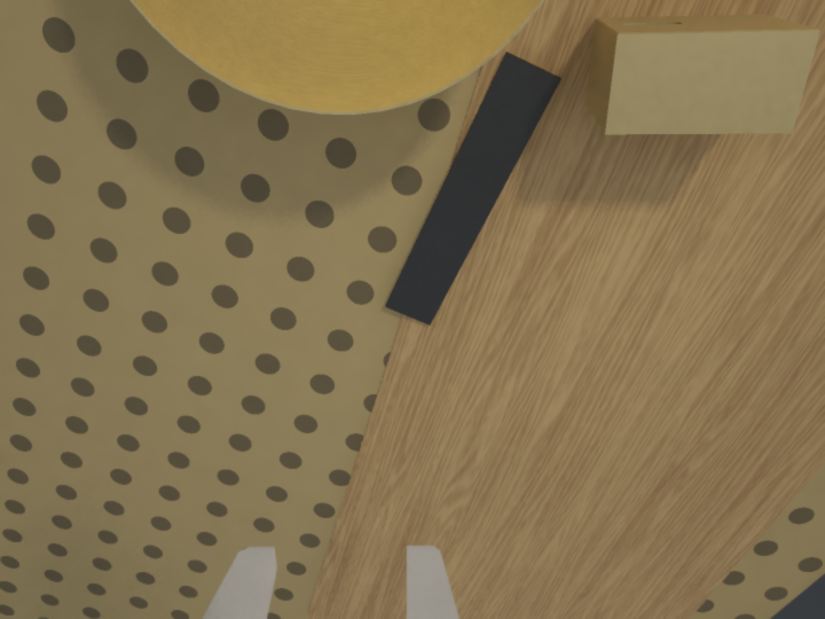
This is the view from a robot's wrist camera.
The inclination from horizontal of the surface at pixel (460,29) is 63°.
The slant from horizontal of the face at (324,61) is 62°.
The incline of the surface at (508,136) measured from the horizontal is 0°.
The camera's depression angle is 59°.
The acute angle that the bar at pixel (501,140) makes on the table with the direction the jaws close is 67°.
